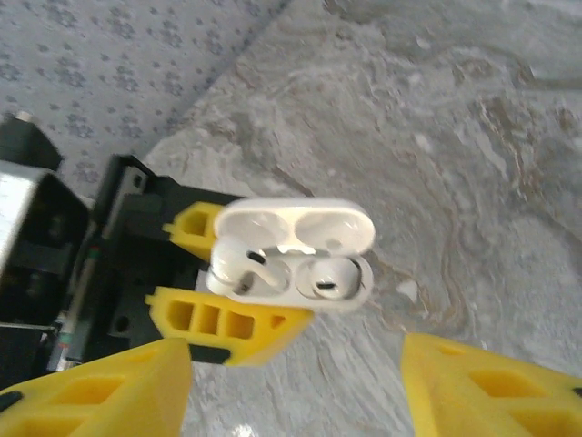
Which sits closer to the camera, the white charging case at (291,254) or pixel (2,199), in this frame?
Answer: pixel (2,199)
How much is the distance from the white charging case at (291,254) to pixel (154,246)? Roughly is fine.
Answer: 0.06 metres
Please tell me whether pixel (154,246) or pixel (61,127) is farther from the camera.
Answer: pixel (61,127)
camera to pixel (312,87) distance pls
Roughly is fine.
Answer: 0.55 metres
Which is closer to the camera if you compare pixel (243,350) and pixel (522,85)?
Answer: pixel (243,350)
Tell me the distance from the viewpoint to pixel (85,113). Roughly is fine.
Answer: 0.60 metres
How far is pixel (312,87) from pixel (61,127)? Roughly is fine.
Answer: 0.42 metres
